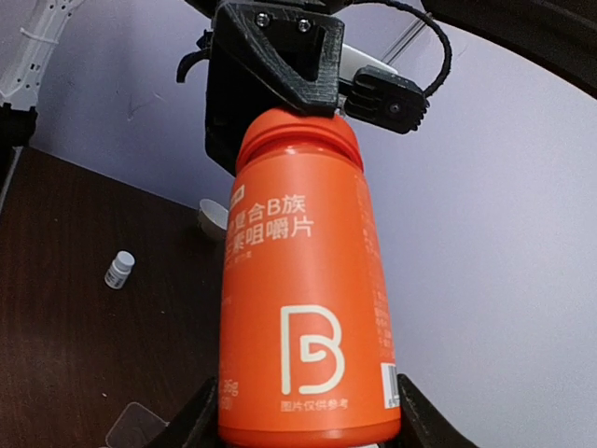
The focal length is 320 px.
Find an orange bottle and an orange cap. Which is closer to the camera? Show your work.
Orange bottle: pixel (308, 364), depth ≈ 6.3 cm
Orange cap: pixel (274, 125), depth ≈ 10.2 cm
Depths: 6.3 < 10.2
Closer to the camera: orange bottle
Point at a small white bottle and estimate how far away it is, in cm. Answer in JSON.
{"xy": [121, 268], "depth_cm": 41.6}
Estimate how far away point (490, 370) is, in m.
0.539
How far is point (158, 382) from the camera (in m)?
0.361
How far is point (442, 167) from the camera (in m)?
0.736
